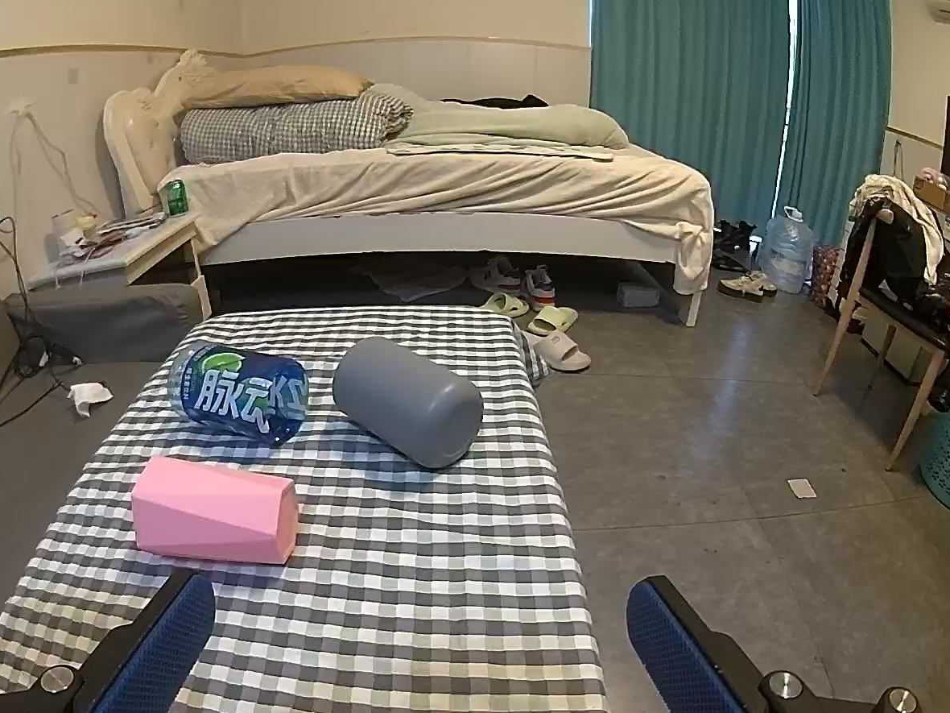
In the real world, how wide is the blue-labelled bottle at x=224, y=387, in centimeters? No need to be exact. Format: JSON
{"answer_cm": 7}
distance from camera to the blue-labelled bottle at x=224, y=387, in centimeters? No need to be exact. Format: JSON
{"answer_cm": 37}
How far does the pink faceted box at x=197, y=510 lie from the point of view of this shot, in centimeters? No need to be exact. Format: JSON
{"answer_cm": 27}
